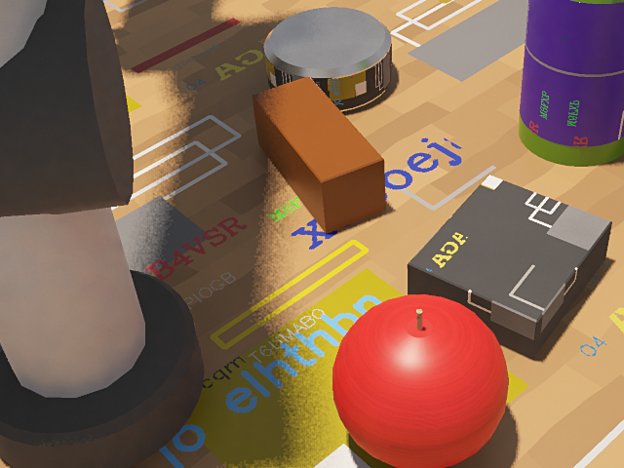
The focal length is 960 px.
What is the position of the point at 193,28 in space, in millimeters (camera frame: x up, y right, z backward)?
(155, -89, -722)

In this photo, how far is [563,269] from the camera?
0.471 m

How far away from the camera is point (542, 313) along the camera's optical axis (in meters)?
0.452

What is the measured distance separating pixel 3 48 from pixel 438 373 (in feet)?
0.668

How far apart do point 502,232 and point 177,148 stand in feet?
0.745

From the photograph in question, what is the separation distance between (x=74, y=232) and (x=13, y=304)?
0.042 metres

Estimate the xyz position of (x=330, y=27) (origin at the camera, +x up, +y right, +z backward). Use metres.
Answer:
(0.138, 0.012, -0.642)

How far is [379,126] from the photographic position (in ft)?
2.020

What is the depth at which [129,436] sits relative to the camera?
42.4 cm

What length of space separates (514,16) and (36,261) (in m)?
0.449

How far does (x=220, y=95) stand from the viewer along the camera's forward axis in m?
0.655

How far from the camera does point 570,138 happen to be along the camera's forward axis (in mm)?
559

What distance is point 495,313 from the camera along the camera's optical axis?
0.463 meters

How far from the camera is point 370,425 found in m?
0.392

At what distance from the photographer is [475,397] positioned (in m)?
0.386

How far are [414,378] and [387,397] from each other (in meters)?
0.013

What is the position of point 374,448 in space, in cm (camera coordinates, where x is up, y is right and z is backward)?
(-8.9, 2.6, -39.9)

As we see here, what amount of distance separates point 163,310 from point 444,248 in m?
0.145
